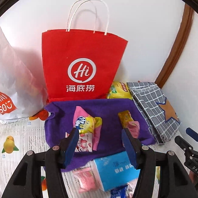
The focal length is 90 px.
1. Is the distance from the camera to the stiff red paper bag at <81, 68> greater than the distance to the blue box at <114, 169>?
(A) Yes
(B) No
A
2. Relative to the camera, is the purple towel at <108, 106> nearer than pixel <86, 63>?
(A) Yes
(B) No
B
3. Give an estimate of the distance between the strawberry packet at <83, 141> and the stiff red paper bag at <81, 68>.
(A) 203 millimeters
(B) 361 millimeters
A
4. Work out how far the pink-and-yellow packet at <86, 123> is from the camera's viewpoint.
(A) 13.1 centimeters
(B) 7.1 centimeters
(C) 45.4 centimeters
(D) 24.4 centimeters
D
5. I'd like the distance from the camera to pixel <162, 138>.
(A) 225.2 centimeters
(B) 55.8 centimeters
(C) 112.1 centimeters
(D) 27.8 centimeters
D
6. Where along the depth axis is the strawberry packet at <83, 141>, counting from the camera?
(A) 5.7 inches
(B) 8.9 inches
B
